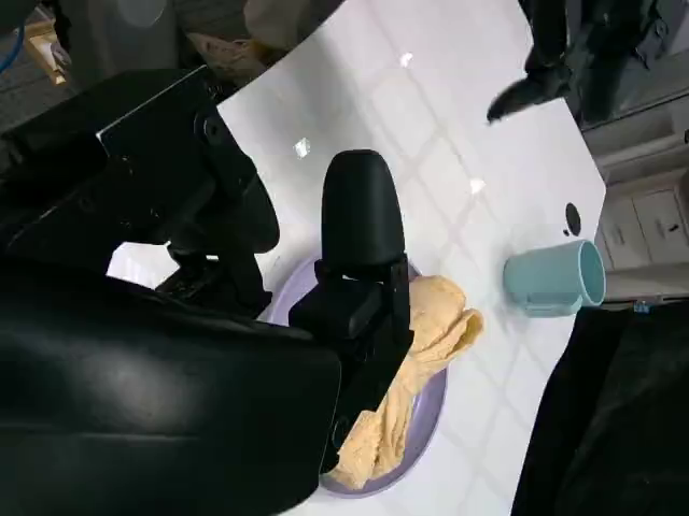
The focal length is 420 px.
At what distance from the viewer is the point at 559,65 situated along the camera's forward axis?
26.3 cm

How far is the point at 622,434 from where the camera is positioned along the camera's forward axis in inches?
27.32

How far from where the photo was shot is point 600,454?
0.69 metres

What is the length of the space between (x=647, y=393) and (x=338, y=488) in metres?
0.64

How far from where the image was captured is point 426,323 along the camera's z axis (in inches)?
14.51

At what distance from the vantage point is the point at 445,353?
37.5 centimetres

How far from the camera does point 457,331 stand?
0.39 m

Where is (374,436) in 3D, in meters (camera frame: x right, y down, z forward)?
(0.022, 0.131, 0.314)

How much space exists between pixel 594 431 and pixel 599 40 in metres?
0.68

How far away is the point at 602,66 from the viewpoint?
265 mm

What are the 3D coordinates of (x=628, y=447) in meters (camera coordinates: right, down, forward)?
(0.462, 0.304, 0.680)

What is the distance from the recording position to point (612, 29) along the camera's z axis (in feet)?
0.83

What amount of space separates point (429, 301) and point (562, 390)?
53.0cm

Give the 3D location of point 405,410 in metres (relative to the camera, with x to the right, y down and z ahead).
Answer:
(0.048, 0.119, 0.337)

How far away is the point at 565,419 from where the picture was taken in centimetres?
73.7
